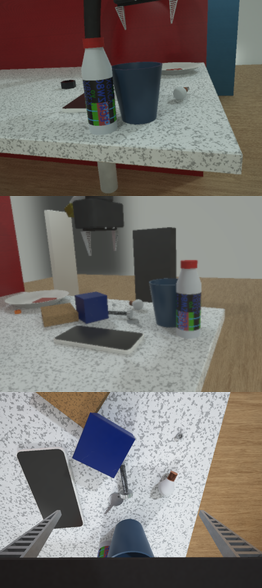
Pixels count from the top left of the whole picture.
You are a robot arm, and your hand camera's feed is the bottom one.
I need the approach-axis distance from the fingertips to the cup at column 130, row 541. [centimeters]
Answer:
8.3 centimeters.
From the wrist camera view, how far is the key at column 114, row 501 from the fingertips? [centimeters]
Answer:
17.7 centimeters.
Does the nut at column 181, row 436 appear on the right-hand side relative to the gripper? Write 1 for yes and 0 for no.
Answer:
1
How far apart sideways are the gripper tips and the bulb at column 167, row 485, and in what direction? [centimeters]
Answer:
6.4 centimeters to the right.
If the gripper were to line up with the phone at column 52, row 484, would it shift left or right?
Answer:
Left.
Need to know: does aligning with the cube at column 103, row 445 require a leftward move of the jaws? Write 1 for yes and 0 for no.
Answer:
1
